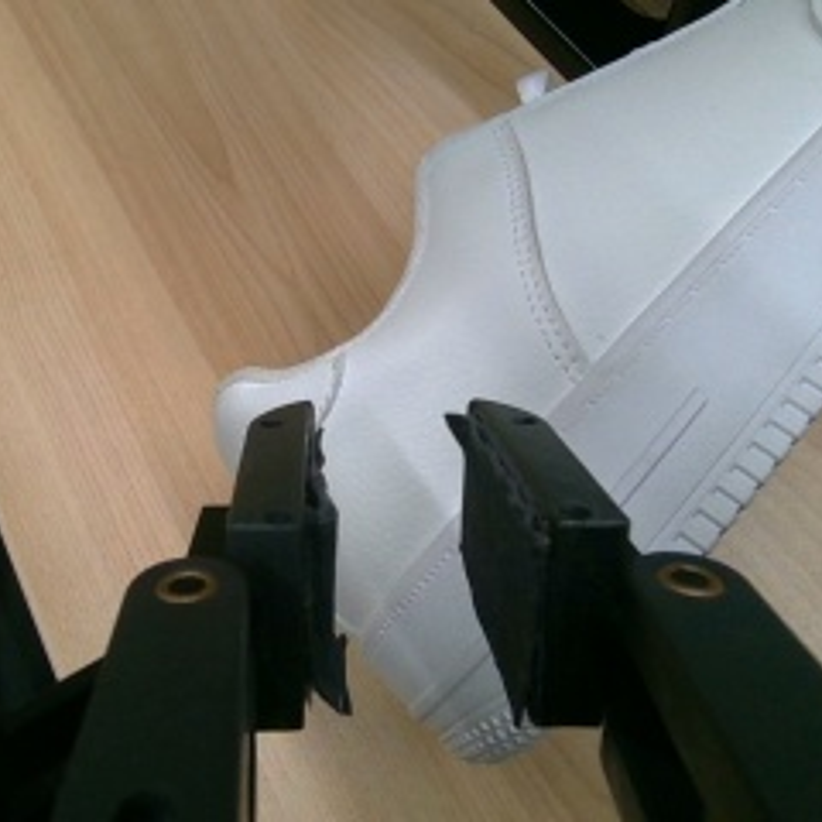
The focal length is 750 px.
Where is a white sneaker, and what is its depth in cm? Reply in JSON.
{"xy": [693, 220], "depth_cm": 14.5}
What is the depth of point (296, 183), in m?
0.27
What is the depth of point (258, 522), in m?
0.08
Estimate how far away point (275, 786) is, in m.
0.20
